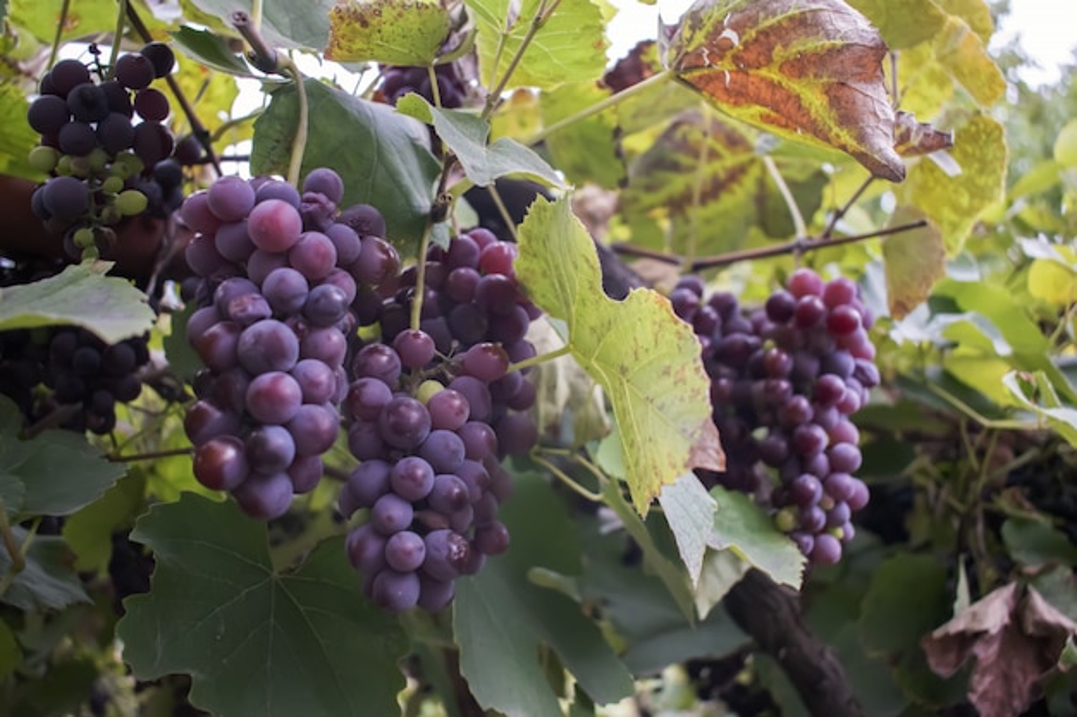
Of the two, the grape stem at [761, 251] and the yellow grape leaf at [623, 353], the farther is the grape stem.
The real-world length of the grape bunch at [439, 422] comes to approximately 15.1 centimeters.
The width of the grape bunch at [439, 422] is 7.5 centimeters.
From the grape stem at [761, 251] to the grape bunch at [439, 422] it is 37.6 centimeters.
